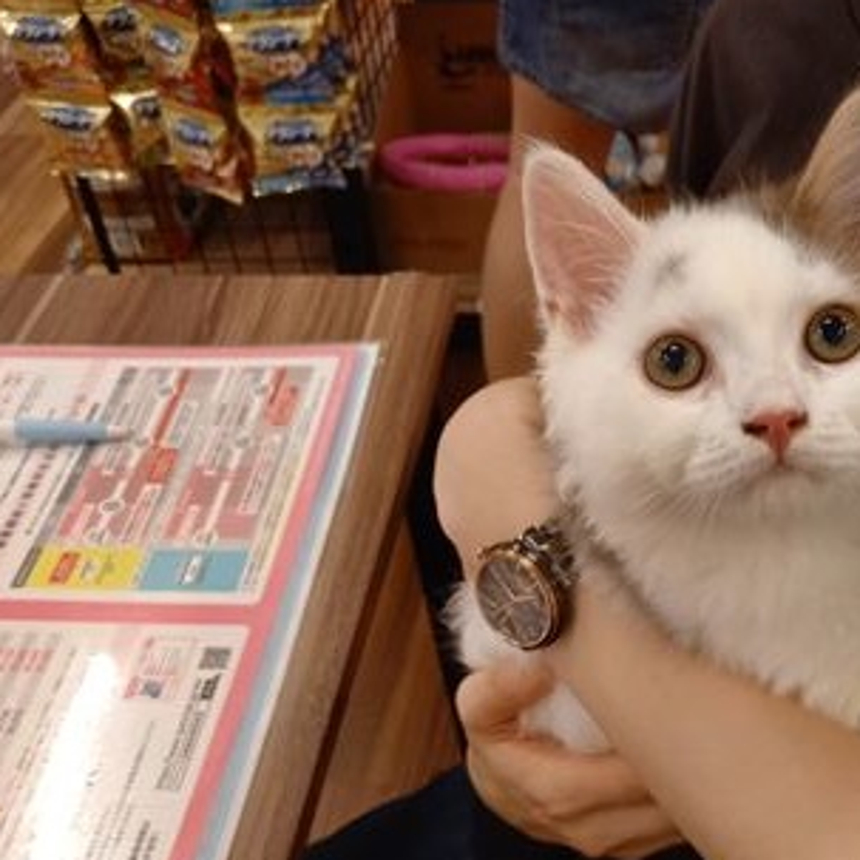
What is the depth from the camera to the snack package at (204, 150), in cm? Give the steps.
Opposite edges: (160, 97), (244, 200)
Physical size parallel to the image plane ≈ 14.9 cm
Size in the image = √((244 − 160)² + (200 − 97)²) = 133 px
Focal length ≈ 1230 px
Distance = focal length × physical size ÷ size in the image = 1230 × 14.9 ÷ 133 = 137.8 cm
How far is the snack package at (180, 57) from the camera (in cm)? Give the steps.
Opposite edges: (133, 6), (220, 110)
Physical size parallel to the image plane ≈ 14.3 cm
Size in the image = √((220 − 133)² + (110 − 6)²) = 136 px
Distance = focal length × physical size ÷ size in the image = 1230 × 14.3 ÷ 136 = 129.3 cm
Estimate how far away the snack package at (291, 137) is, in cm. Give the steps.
Opposite edges: (244, 131), (360, 116)
Physical size parallel to the image plane ≈ 13.3 cm
Size in the image = √((360 − 244)² + (131 − 116)²) = 117 px
Distance = focal length × physical size ÷ size in the image = 1230 × 13.3 ÷ 117 = 139.8 cm
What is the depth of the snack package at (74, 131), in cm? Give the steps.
Opposite edges: (29, 100), (131, 167)
Physical size parallel to the image plane ≈ 14.9 cm
Size in the image = √((131 − 29)² + (167 − 100)²) = 122 px
Distance = focal length × physical size ÷ size in the image = 1230 × 14.9 ÷ 122 = 150.2 cm
